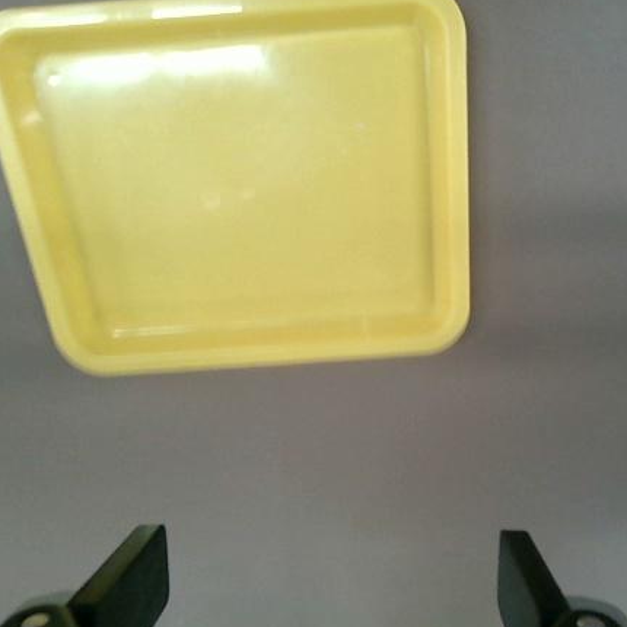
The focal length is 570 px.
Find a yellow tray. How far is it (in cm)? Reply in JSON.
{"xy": [234, 165], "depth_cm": 43.5}
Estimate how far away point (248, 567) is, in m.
0.577
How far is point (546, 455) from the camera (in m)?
0.530
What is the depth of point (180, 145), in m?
0.429
